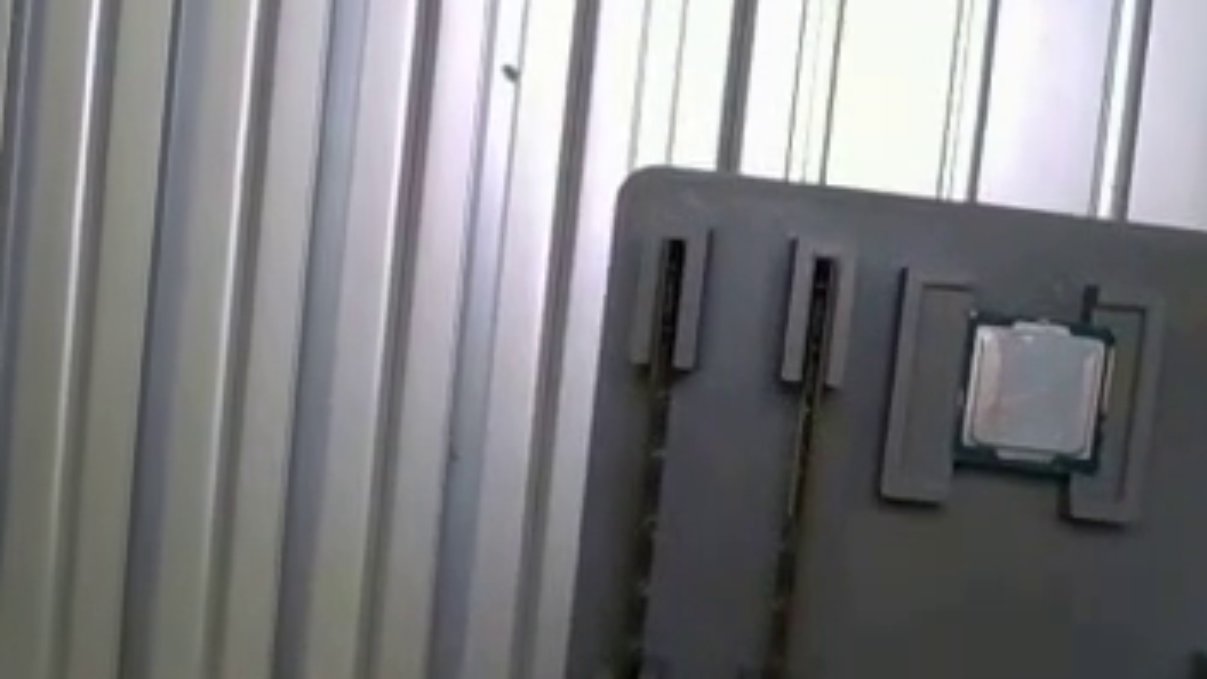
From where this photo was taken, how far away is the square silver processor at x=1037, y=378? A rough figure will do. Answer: 33 cm
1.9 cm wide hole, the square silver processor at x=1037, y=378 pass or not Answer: no
